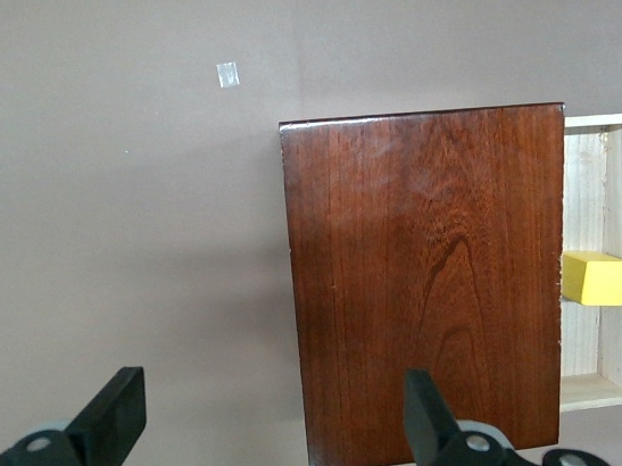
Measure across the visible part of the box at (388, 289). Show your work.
Physical size ≈ 25.1 cm
Endpoints: (295, 298), (559, 275)
Size in pixels = √((559 − 295)² + (298 − 275)²) = 265 px
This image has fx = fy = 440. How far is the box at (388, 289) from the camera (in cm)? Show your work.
Depth = focal length × physical size ÷ size in pixels = 440 × 25.1 ÷ 265 = 41.7 cm
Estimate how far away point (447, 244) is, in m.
0.404
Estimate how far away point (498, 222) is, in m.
0.403
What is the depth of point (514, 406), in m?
0.436
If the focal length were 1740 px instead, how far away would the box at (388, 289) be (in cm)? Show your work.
Depth = focal length × physical size ÷ size in pixels = 1740 × 25.1 ÷ 265 = 164.8 cm
